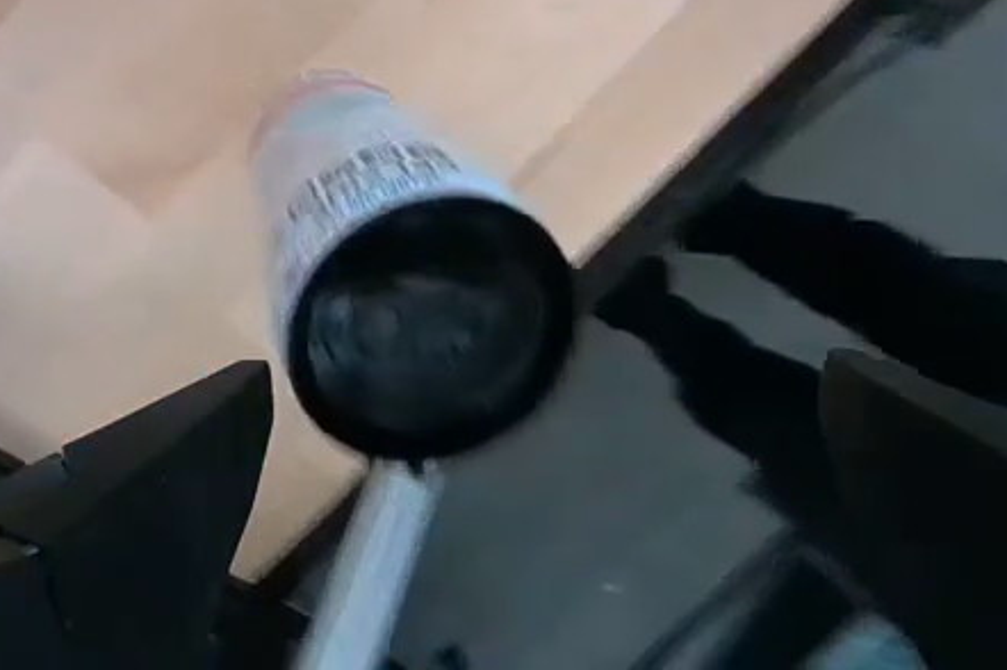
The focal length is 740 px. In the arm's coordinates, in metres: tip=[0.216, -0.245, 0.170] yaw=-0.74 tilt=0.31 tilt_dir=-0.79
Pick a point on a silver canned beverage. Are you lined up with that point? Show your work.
Silver canned beverage: at (420, 270)
Where the gripper would land: (473, 315)
Offset right in the image ≈ -0.009 m
Offset up in the image ≈ 0.010 m
Image right, in the arm's axes = (cos(yaw), sin(yaw)) = (cos(-0.74), sin(-0.74)) = (0.738, -0.674)
Image up, in the arm's axes = (-sin(yaw), cos(yaw)) = (0.674, 0.738)
Move = offset right * image right + offset up * image up = -0.009 * (0.738, -0.674) + 0.010 * (0.674, 0.738) = (0.000, 0.013) m
Goal = tip + move = (0.216, -0.245) + (0.000, 0.013) = (0.216, -0.232) m
Distance to move = sqrt(0.000^2 + 0.013^2) = 0.013 m
Lined up (within 0.02 m)? 0.013 < 0.02, so yes
